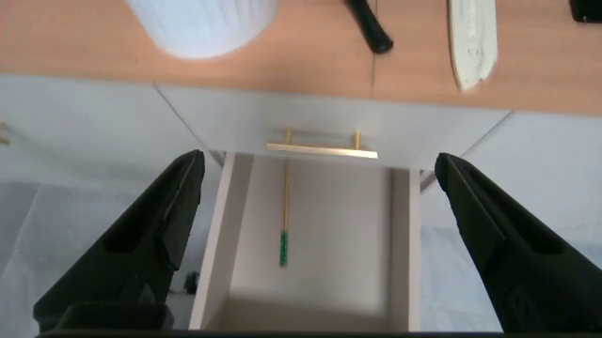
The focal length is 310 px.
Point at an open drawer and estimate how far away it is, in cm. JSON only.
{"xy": [311, 253], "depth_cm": 64.4}
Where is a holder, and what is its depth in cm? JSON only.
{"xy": [202, 23], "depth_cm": 26.3}
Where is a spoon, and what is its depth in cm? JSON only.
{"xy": [369, 26], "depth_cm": 30.7}
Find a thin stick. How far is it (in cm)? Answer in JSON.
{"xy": [284, 246], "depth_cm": 64.9}
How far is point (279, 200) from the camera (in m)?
0.681
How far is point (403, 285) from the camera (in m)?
0.523
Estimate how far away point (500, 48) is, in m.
0.315
